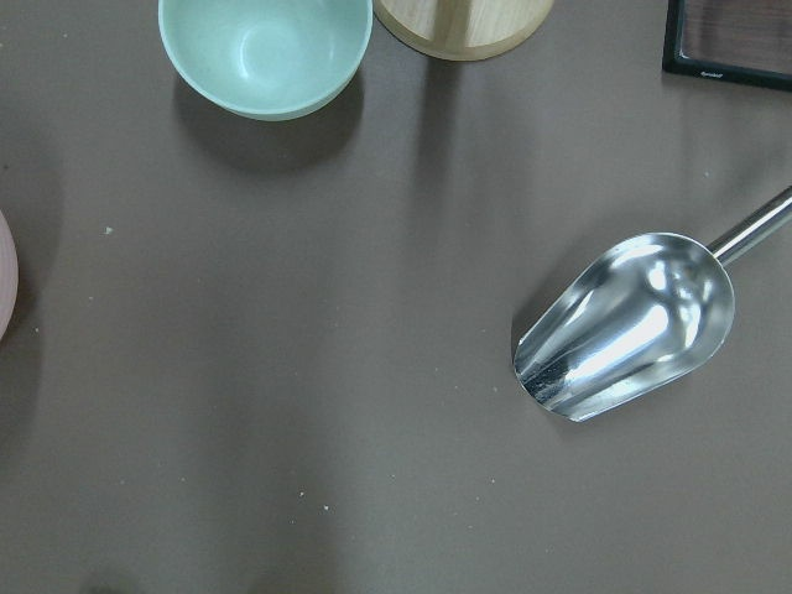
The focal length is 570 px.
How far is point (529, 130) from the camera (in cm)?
41.9
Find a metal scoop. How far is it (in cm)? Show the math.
Position in the image: (647, 312)
Opposite edges: (632, 238), (696, 366)
Apparent size = sqrt((696 - 632)^2 + (366 - 238)^2) = 143 px
True size: about 9.5 cm
Distance from the camera = focal length * true size / apparent size = 570 * 9.5 / 143 = 37.9 cm
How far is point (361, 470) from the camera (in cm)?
39.6
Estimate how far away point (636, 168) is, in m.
0.420
